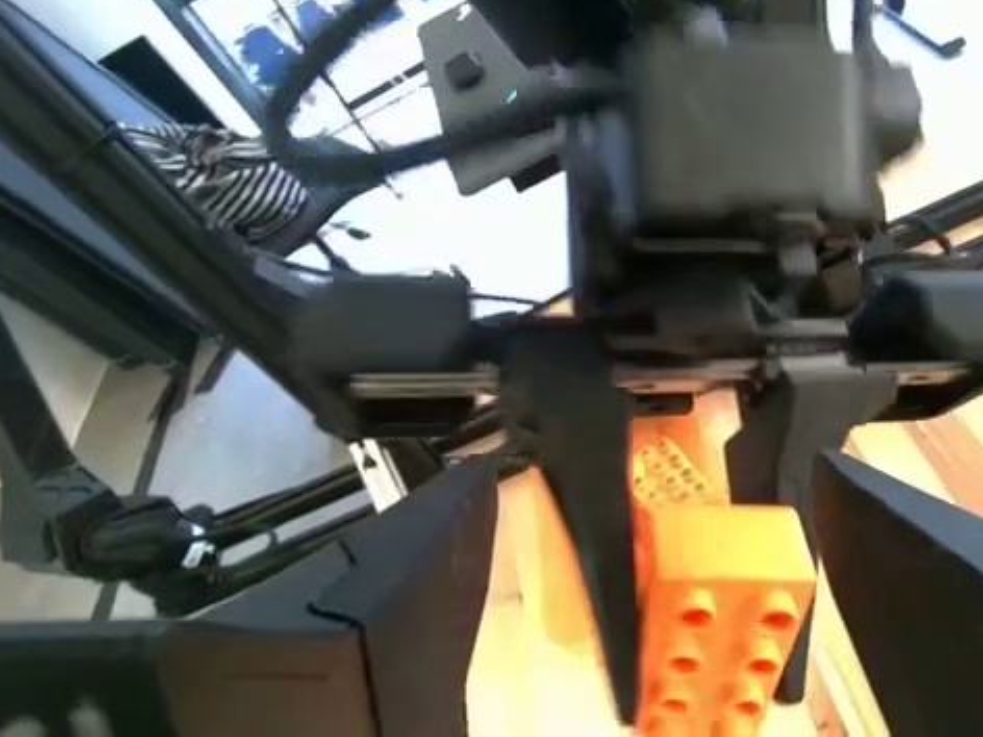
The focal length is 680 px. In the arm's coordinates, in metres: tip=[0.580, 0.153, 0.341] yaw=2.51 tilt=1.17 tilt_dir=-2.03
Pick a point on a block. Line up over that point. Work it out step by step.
Block: at (719, 598)
Going straight down, the gripper lands at: (712, 564)
Error right in the picture ≈ 0.000 m
Error up in the picture ≈ -0.005 m
Picture right, in the arm's axes = (cos(yaw), sin(yaw)) = (cos(2.51), sin(2.51)) = (-0.807, 0.590)
Picture up, in the arm's axes = (-sin(yaw), cos(yaw)) = (-0.590, -0.807)
Move = error right * picture right + error up * picture up = 0.000 * (-0.807, 0.590) + (-0.005) * (-0.590, -0.807) = (0.003, 0.004) m
Target = tip + move = (0.580, 0.153) + (0.003, 0.004) = (0.583, 0.157) m
Distance to move = sqrt(0.003^2 + 0.004^2) = 0.005 m
Lined up before the move (within 0.02 m)? 0.005 < 0.02, so yes
